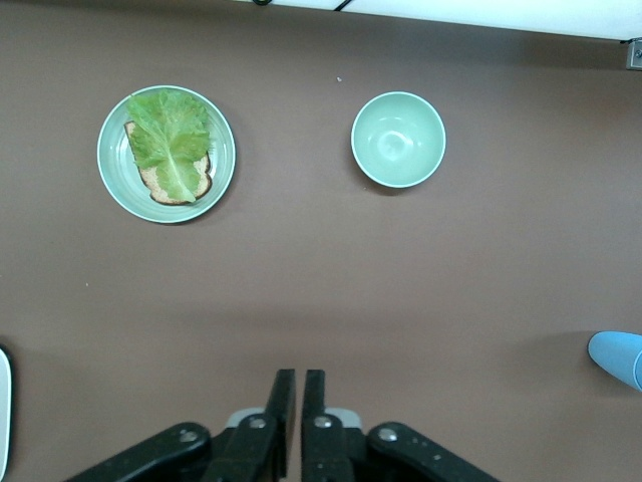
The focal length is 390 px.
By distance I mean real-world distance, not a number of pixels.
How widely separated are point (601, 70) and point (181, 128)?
2.139ft

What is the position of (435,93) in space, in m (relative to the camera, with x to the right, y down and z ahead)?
(0.173, -0.235, 0.599)

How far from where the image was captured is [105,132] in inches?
22.17

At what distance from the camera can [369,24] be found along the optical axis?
594mm

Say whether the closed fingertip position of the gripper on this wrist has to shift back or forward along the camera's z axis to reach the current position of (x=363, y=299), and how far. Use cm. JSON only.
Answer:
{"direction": "forward", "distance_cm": 44.0}

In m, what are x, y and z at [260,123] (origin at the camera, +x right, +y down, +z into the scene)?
(-0.098, -0.186, 0.592)

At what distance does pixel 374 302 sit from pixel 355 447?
1.638ft

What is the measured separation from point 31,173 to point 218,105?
299mm

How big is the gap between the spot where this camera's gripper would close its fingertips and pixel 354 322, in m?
0.449

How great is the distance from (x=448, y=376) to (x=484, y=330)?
0.091 metres

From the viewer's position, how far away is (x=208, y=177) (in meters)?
0.579

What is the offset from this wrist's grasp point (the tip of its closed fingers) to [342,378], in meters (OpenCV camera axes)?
(0.039, 0.145, 0.443)

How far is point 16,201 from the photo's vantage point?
58.3 cm

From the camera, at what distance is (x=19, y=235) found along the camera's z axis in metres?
0.585

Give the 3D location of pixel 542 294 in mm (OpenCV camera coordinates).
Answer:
(347, 78, 614)

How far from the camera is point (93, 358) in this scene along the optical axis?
59.4 cm

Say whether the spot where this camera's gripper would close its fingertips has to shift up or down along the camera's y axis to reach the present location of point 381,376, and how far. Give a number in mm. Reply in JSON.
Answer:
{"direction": "down", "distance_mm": 143}

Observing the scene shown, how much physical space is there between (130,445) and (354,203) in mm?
512

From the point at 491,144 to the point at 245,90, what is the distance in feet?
1.276

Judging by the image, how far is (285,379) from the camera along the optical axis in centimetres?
15.5

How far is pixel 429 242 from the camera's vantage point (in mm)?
606

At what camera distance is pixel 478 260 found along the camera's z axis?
0.609m
